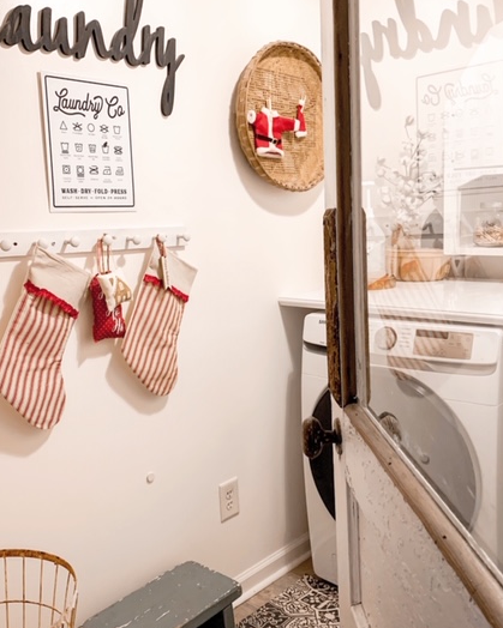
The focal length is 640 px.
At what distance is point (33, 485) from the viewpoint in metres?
1.60

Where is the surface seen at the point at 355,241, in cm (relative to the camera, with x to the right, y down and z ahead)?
(15, -10, 89)

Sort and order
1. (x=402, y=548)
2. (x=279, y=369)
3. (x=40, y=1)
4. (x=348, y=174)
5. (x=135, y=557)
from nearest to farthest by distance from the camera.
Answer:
(x=402, y=548)
(x=348, y=174)
(x=40, y=1)
(x=135, y=557)
(x=279, y=369)

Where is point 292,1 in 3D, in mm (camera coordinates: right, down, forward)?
(137, -1052, 2127)

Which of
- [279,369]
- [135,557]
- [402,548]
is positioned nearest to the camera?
[402,548]

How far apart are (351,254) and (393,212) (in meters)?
0.08

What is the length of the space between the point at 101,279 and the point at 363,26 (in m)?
0.98

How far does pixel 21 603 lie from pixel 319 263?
1435mm

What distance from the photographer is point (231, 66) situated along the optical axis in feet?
6.41

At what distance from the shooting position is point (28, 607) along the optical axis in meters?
1.62

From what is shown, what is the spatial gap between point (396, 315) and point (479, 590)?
0.41 metres

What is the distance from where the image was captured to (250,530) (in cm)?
219

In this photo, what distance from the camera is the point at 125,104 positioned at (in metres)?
1.69

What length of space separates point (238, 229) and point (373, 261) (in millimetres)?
1192

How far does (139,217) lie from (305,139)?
730 mm

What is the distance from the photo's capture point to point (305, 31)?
2191mm

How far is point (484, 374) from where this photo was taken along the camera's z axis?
2.77 ft

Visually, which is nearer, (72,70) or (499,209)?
(499,209)

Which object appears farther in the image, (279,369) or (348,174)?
(279,369)

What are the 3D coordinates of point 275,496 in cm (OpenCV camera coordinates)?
(9, 65, 228)

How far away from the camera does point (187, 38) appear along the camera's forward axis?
1.82 m

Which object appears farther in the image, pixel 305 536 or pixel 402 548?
pixel 305 536

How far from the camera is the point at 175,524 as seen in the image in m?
1.94
